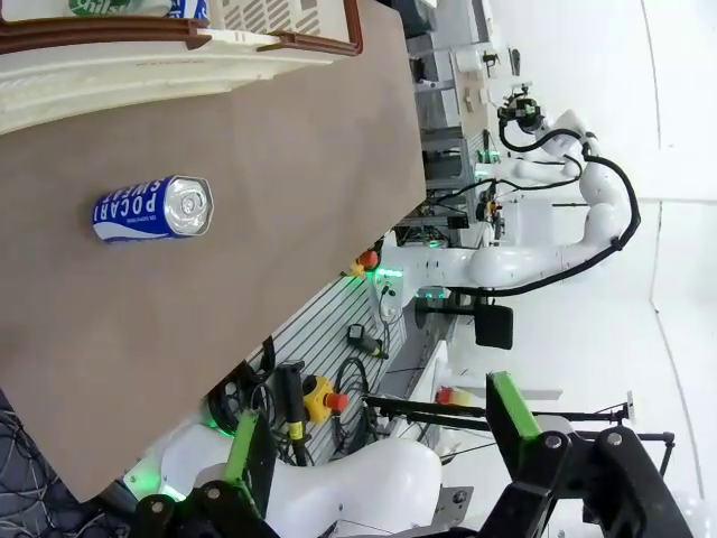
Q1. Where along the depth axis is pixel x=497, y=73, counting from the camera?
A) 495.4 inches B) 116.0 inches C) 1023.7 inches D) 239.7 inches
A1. B) 116.0 inches

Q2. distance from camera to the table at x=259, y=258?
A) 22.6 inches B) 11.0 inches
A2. A) 22.6 inches

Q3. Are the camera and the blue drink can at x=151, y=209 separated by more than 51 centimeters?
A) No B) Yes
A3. A) No

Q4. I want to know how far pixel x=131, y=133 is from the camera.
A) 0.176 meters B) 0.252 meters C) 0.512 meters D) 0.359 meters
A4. D) 0.359 meters

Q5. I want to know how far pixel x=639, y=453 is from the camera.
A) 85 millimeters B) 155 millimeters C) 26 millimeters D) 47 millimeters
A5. A) 85 millimeters

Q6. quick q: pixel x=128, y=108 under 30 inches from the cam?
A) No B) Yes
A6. B) Yes

